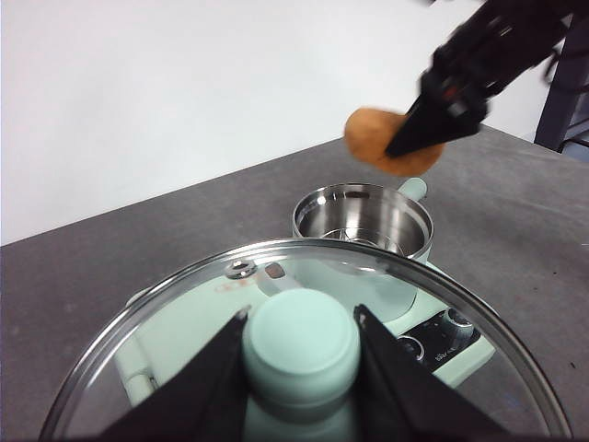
[INFO] depth of the steamer @ column 363, row 216 (cm): 53.0
[INFO] farther object (pixel column 490, row 170 | the potato @ column 373, row 138): pixel column 490, row 170
[INFO] pixel column 527, row 398 observed depth (cm): 13.6
[INFO] distant one of pixel column 380, row 279, pixel column 516, row 235: pixel column 516, row 235
[INFO] camera-to-pixel column 41, row 105 distance (cm): 59.6
[INFO] front-most of pixel column 244, row 350, pixel column 467, row 360: pixel column 244, row 350
[INFO] the potato @ column 373, row 138 to the steamer @ column 363, row 216 straight line (cm): 15.4
